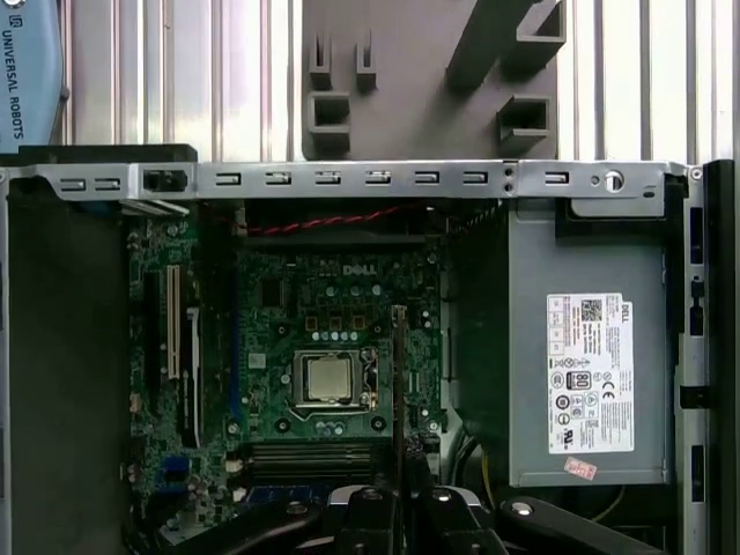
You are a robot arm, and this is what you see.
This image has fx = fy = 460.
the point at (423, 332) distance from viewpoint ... 36.1 cm
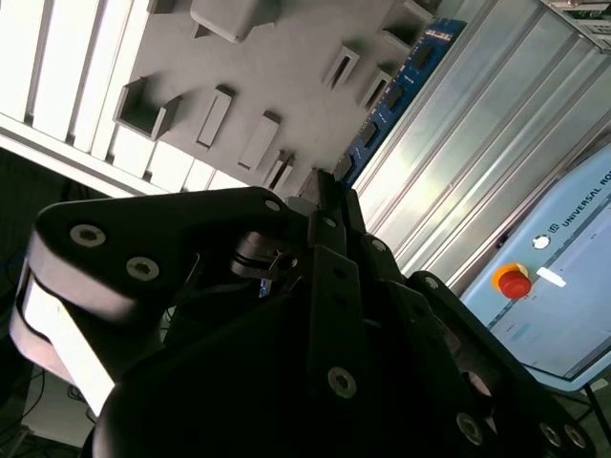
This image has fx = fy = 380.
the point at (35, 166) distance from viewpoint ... 124.0 cm
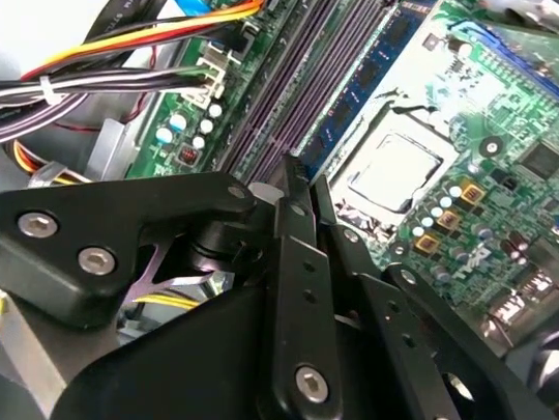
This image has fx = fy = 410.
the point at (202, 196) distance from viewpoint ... 10.4 cm
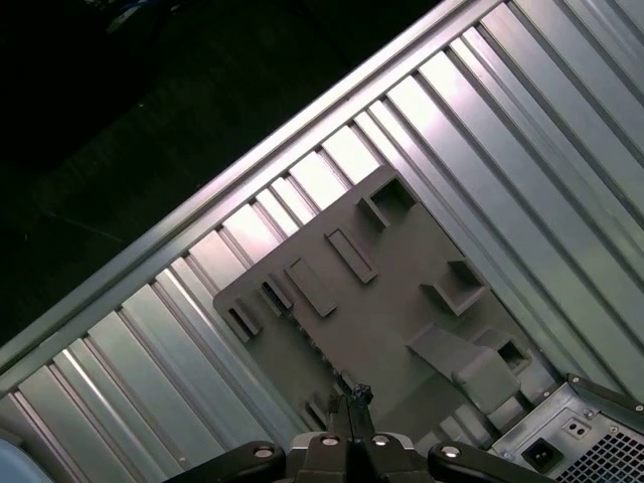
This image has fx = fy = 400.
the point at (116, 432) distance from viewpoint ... 36.0 cm
